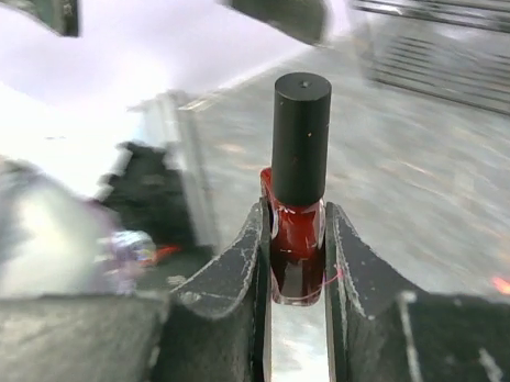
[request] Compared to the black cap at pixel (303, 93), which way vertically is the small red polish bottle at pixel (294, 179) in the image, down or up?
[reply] Down
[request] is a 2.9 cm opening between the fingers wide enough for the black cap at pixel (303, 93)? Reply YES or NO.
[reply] YES
